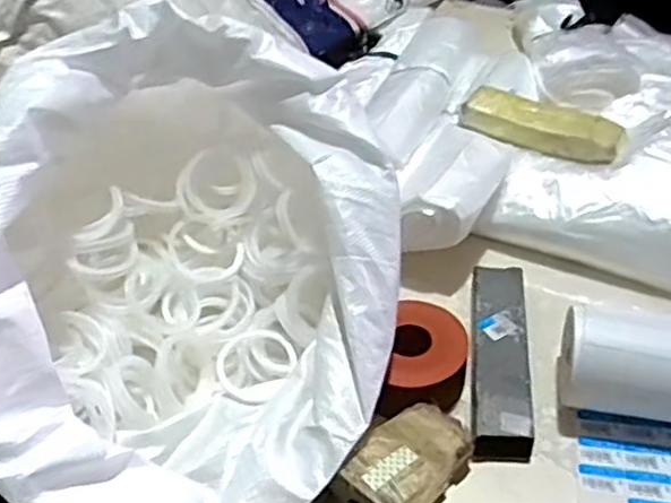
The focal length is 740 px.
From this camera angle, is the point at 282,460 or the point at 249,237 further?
the point at 249,237

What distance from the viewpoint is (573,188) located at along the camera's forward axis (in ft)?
2.38

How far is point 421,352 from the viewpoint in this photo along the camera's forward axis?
2.012ft

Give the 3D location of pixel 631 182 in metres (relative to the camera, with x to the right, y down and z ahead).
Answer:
(0.289, -0.068, 0.697)

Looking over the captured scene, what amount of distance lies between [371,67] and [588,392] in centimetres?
54.7

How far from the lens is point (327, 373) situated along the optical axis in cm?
55.0

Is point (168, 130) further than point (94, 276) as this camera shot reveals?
Yes

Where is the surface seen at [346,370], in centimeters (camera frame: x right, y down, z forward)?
(0.9, 8.8, 54.3)

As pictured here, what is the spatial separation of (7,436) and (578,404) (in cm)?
41.4

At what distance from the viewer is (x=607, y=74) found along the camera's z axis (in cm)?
81.8

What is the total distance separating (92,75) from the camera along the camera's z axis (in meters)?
0.57

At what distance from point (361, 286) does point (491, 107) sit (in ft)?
1.08

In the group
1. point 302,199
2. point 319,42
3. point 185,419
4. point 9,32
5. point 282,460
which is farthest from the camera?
point 319,42

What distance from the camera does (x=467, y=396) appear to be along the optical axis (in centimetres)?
61.8

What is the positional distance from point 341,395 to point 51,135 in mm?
276

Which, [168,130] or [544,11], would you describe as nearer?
[168,130]

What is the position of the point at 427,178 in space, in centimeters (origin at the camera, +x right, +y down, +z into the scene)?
(9.0, -7.1, 71.5)

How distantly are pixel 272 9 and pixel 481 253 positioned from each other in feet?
1.41

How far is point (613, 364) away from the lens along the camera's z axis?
1.812 ft

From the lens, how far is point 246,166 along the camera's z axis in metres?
0.65

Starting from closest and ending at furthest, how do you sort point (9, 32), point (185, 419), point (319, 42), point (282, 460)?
point (282, 460), point (185, 419), point (9, 32), point (319, 42)

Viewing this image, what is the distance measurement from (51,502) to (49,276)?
0.19 m

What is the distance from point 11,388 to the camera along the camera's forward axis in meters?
0.49
